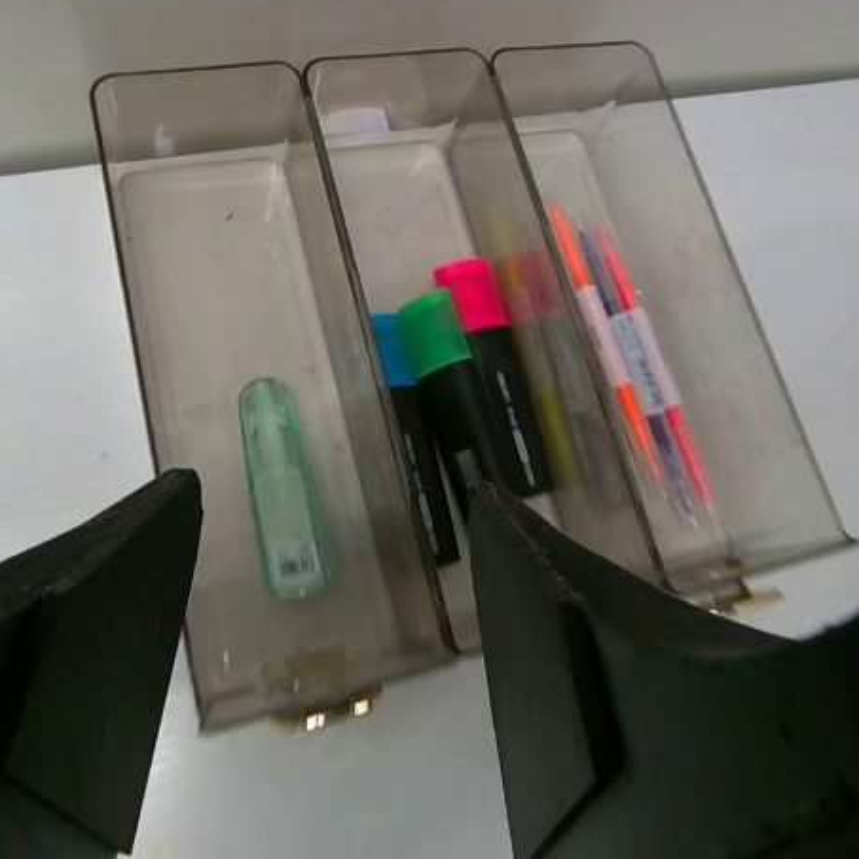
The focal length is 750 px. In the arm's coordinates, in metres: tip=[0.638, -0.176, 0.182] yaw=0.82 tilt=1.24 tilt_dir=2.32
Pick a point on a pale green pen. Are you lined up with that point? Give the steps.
Pale green pen: pixel (298, 566)
Where the gripper would land if lowered vertically: (271, 579)
Error right in the image ≈ 0.010 m
Error up in the image ≈ 0.005 m
Image right, in the arm's axes = (cos(yaw), sin(yaw)) = (cos(0.82), sin(0.82)) = (0.682, 0.731)
Image up, in the arm's axes = (-sin(yaw), cos(yaw)) = (-0.731, 0.682)
Move = error right × image right + error up × image up = 0.010 × (0.682, 0.731) + 0.005 × (-0.731, 0.682) = (0.003, 0.011) m
Goal = tip + move = (0.638, -0.176) + (0.003, 0.011) = (0.641, -0.165) m
Length of the move = √(0.003² + 0.011²) = 0.011 m
Lined up (within 0.02 m)? 0.011 < 0.02, so yes
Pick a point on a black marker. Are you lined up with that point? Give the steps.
Black marker: pixel (450, 393)
Where the gripper would land if lowered vertically: (271, 579)
Error right in the image ≈ 0.067 m
Error up in the image ≈ 0.075 m
Image right, in the arm's axes = (cos(yaw), sin(yaw)) = (cos(0.82), sin(0.82)) = (0.682, 0.731)
Image up, in the arm's axes = (-sin(yaw), cos(yaw)) = (-0.731, 0.682)
Move = error right × image right + error up × image up = 0.067 × (0.682, 0.731) + 0.075 × (-0.731, 0.682) = (-0.009, 0.100) m
Goal = tip + move = (0.638, -0.176) + (-0.009, 0.100) = (0.629, -0.076) m
Length of the move = √((-0.009)² + 0.100²) = 0.100 m
Lined up (within 0.02 m)? 0.100 ≥ 0.02, so no
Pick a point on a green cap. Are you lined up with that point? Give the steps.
Green cap: pixel (429, 323)
Where the gripper would land if lowered vertically: (271, 579)
Error right in the image ≈ 0.058 m
Error up in the image ≈ 0.103 m
Image right, in the arm's axes = (cos(yaw), sin(yaw)) = (cos(0.82), sin(0.82)) = (0.682, 0.731)
Image up, in the arm's axes = (-sin(yaw), cos(yaw)) = (-0.731, 0.682)
Move = error right × image right + error up × image up = 0.058 × (0.682, 0.731) + 0.103 × (-0.731, 0.682) = (-0.036, 0.113) m
Goal = tip + move = (0.638, -0.176) + (-0.036, 0.113) = (0.602, -0.063) m
Length of the move = √((-0.036)² + 0.113²) = 0.119 m
Lined up (within 0.02 m)? 0.119 ≥ 0.02, so no
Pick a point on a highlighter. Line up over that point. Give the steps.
Highlighter: pixel (467, 279)
Where the gripper would land if lowered vertically: (271, 579)
Error right in the image ≈ 0.076 m
Error up in the image ≈ 0.127 m
Image right, in the arm's axes = (cos(yaw), sin(yaw)) = (cos(0.82), sin(0.82)) = (0.682, 0.731)
Image up, in the arm's axes = (-sin(yaw), cos(yaw)) = (-0.731, 0.682)
Move = error right × image right + error up × image up = 0.076 × (0.682, 0.731) + 0.127 × (-0.731, 0.682) = (-0.041, 0.142) m
Goal = tip + move = (0.638, -0.176) + (-0.041, 0.142) = (0.597, -0.034) m
Length of the move = √((-0.041)² + 0.142²) = 0.148 m
Lined up before the move (within 0.02 m)? 0.148 ≥ 0.02, so no
